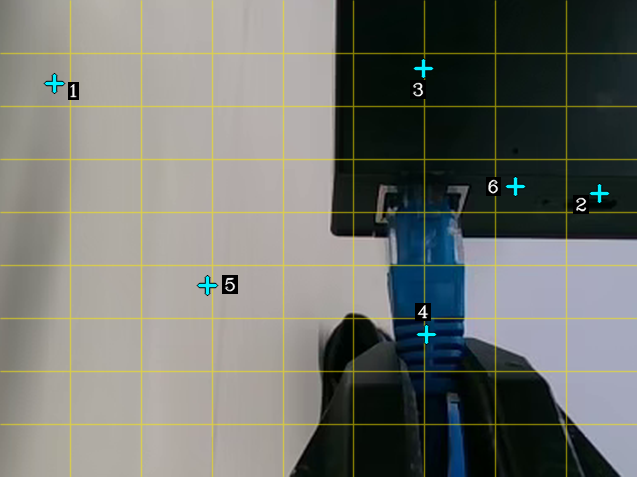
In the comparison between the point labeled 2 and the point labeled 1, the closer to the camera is the point labeled 2.
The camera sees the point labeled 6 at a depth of 103 mm.
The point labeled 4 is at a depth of 94 mm.
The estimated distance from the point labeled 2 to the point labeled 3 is 36 mm.
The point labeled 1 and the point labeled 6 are 206 mm apart.
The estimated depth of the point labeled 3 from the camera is 113 mm.
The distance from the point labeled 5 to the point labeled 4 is 256 mm.
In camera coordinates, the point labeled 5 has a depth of 340 mm.
